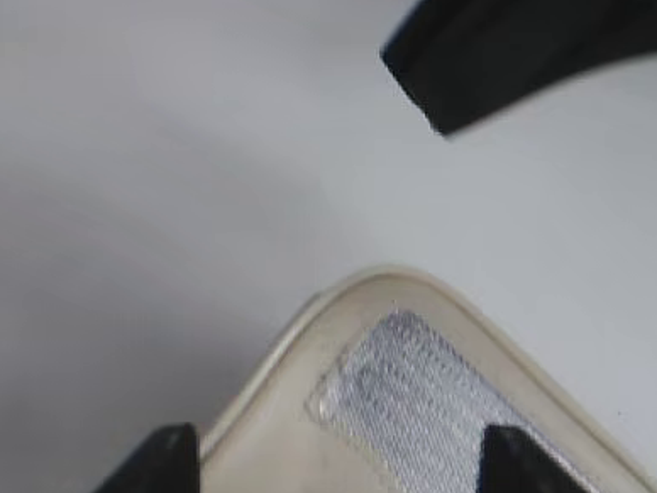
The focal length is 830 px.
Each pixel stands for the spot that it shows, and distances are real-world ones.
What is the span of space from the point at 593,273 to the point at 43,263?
0.276 meters

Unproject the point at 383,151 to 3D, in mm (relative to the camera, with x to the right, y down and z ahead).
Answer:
(31, -53, 466)

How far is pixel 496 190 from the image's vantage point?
0.463m

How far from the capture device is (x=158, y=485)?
3.81 inches

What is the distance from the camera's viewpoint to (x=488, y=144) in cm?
48.5

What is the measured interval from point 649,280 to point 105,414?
28.6 centimetres

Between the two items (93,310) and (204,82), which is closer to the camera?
(93,310)

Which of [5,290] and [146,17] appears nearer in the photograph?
[5,290]

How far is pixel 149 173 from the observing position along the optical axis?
16.68 inches

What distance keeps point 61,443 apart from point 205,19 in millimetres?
279

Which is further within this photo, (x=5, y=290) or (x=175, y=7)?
(x=175, y=7)

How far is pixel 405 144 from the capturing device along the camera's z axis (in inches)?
18.57

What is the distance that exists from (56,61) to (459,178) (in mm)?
231

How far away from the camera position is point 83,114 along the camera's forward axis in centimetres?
44.0

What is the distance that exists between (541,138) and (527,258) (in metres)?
0.095

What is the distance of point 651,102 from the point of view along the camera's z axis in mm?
538

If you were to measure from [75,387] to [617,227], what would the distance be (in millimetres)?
298

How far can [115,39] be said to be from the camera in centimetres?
47.9

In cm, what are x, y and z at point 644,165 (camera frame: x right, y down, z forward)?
(18.7, -4.8, 50.0)

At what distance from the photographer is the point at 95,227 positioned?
39.7 cm

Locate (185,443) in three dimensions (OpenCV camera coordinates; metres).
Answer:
(-0.019, 0.026, 0.108)
